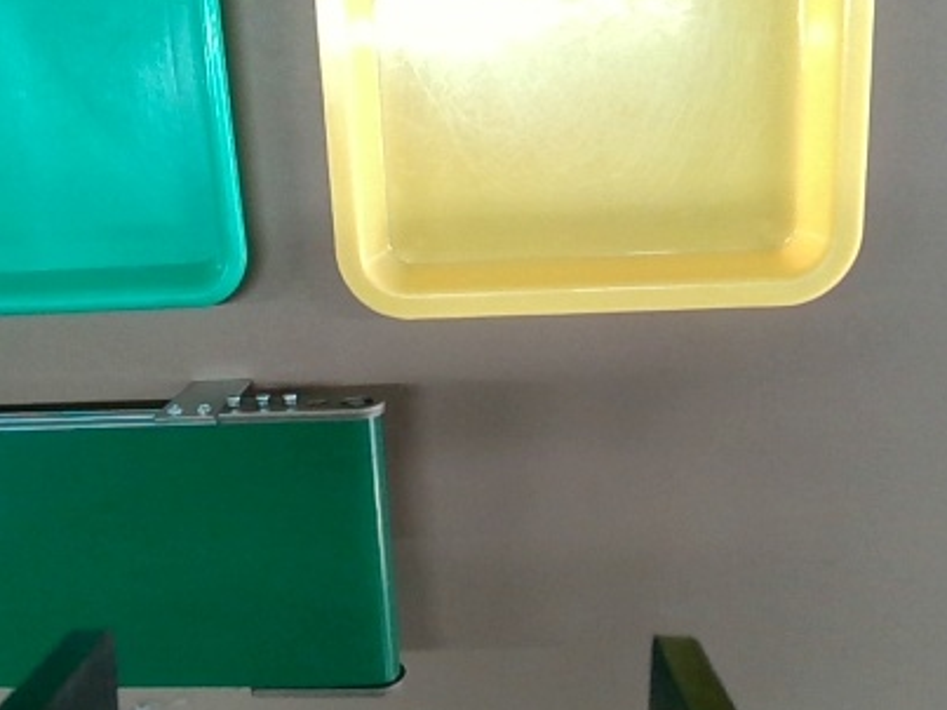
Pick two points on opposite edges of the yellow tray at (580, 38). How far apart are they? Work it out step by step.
Actual size ≈ 26.3 cm
Opposite edges: (320, 38), (870, 38)
Apparent size = 870 − 320 = 550 px
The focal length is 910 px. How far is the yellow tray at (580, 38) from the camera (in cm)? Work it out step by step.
Distance from the camera = focal length × actual size ÷ apparent size = 910 × 26.3 ÷ 550 = 43.5 cm
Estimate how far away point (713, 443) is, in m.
0.51
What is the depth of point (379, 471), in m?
0.46
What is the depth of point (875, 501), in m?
0.51
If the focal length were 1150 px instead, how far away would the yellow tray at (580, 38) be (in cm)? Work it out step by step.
Distance from the camera = focal length × actual size ÷ apparent size = 1150 × 26.3 ÷ 550 = 55.0 cm
